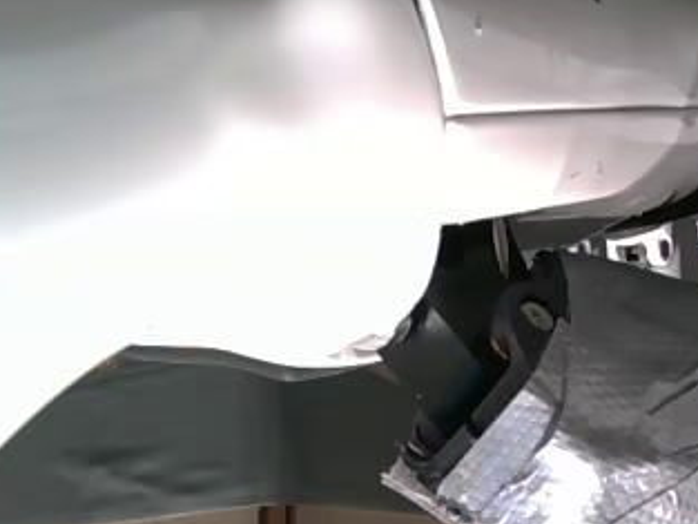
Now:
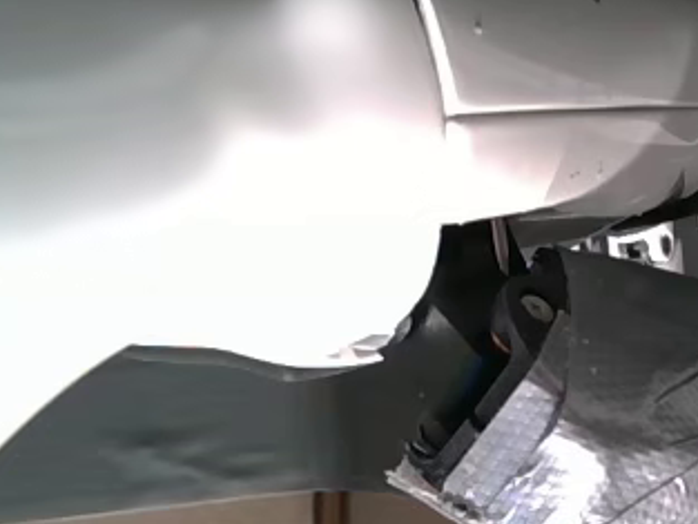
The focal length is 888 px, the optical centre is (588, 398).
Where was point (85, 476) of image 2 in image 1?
[41, 493]
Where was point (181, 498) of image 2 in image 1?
[134, 514]
